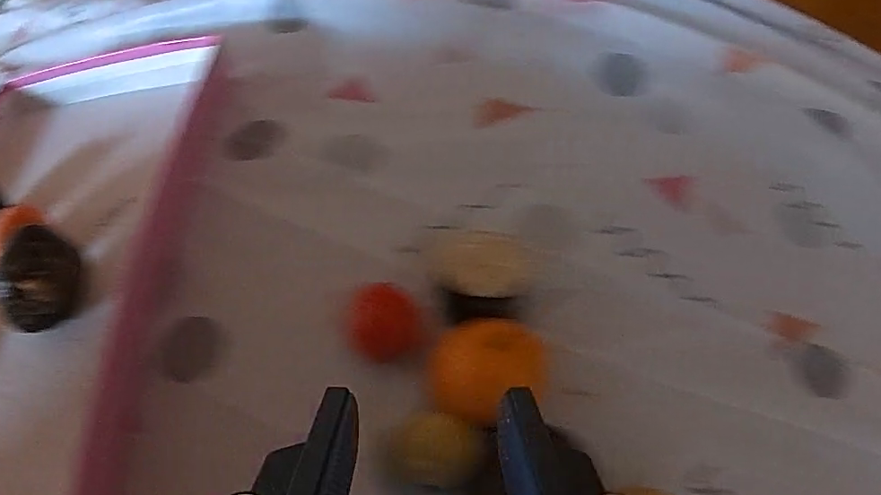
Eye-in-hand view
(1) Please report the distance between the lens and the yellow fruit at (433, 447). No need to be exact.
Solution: 17 centimeters
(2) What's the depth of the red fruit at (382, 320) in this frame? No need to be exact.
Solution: 20 centimeters
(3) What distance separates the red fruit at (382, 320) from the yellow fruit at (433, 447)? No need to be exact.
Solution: 5 centimeters
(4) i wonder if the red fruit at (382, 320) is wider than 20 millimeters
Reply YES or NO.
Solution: YES
